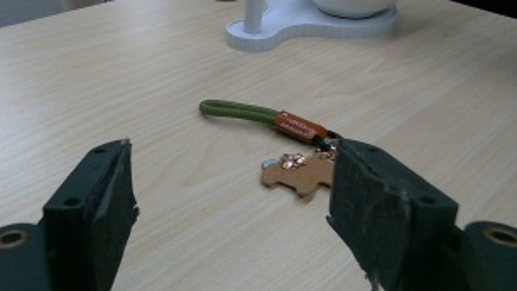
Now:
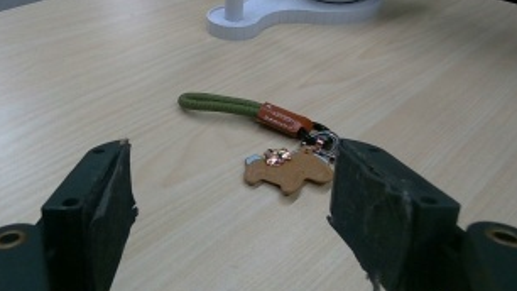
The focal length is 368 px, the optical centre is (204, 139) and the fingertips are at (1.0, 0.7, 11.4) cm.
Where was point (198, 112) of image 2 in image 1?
[218, 118]
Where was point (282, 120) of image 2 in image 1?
[298, 127]
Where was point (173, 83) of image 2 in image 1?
[193, 91]
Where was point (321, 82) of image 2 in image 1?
[336, 93]
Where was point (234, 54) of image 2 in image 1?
[251, 65]
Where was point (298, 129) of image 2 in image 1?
[313, 136]
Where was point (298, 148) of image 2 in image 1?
[312, 153]
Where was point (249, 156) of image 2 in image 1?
[266, 160]
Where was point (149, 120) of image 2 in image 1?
[171, 125]
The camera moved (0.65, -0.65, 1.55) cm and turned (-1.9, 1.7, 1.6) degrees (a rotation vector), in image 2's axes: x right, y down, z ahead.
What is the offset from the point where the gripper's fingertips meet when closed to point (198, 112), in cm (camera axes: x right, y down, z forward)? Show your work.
Same point in image 1: (218, 118)
Lens distortion: small
Corrected for the turn = (218, 118) rotated by (1.9, -1.7, -1.6) degrees = (206, 106)
Parallax in x = 206 - 198 = 8 px, too small to triangulate
Depth ≈ 29.1 cm
Right of the camera = (x - centre x) * depth / focal length = (198 - 204) * 29.1 / 368 = -0.5 cm
Down from the camera = (y - centre y) * depth / focal length = (112 - 139) * 29.1 / 368 = -2.1 cm
Offset = (right, down, depth) - fingertips = (-0.5, -2.1, 29.1) - (1.0, 0.7, 11.4) = (-1.5, -2.8, 17.7) cm
Between the fingers? no
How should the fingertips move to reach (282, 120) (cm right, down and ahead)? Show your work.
Same point in image 1: (298, 127)
Lens distortion: small
Corrected for the turn = (298, 127) rotated by (1.9, -1.7, -1.6) degrees = (286, 112)
Parallax in y = 112 - 120 = -8 px, too small to triangulate
Depth ≈ 26.5 cm
Right of the camera = (x - centre x) * depth / focal length = (282 - 204) * 26.5 / 368 = 5.6 cm
Down from the camera = (y - centre y) * depth / focal length = (120 - 139) * 26.5 / 368 = -1.4 cm
Offset = (right, down, depth) - fingertips = (5.6, -1.4, 26.5) - (1.0, 0.7, 11.4) = (4.6, -2.1, 15.1) cm
Between the fingers? no
